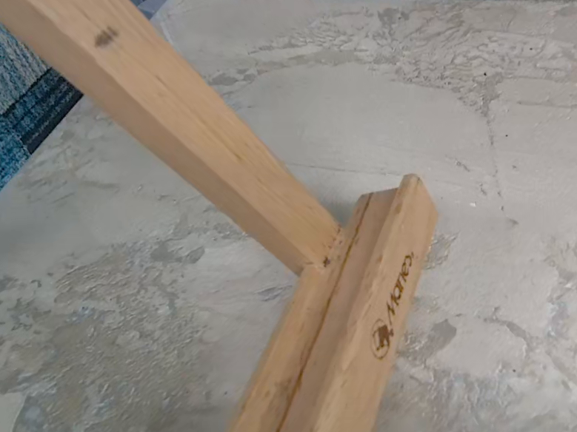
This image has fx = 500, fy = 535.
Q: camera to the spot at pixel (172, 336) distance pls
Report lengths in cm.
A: Depth: 21.7 cm.
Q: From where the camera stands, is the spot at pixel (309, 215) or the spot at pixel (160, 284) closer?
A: The spot at pixel (309, 215) is closer.
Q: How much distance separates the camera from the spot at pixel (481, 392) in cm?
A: It's about 16.6 cm away.
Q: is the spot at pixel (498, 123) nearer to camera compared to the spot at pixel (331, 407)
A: no
